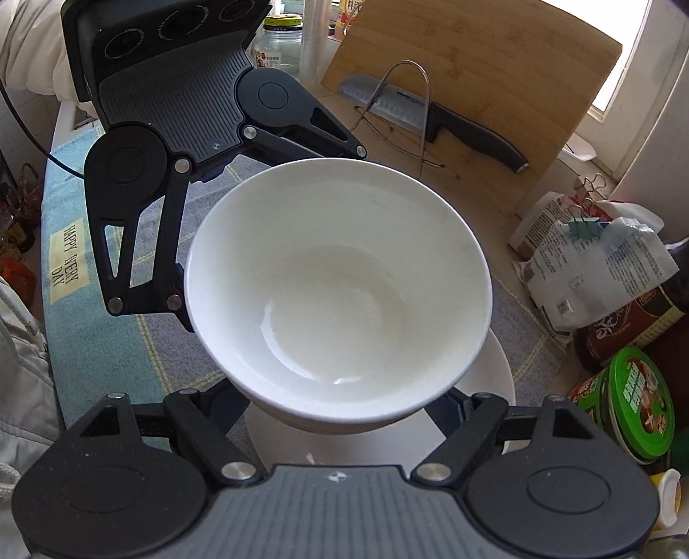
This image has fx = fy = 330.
Seen from the camera, which is farther off, point (389, 132) or point (254, 88)?
Answer: point (389, 132)
At which pixel can you see the top bowl, and how far away, in cm? It may not be in the frame, in which case answer "n/a".
Answer: (340, 279), 14.6 centimeters
Where in the image do you see the cutting board, and how far from the camera (in cm)? It may not be in the frame, in which case answer "n/a".
Answer: (473, 83), 30.8 centimeters
Give an estimate of the distance between the knife seen at (460, 123) and point (258, 52). I need it in cm. Just the number. It may not be in the frame, in which case answer "n/a".
Answer: 45.1
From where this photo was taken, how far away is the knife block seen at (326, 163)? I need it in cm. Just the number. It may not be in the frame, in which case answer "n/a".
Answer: n/a
What distance is point (331, 364) from the camera at? I need it in cm. Just the number.
Answer: 12.9
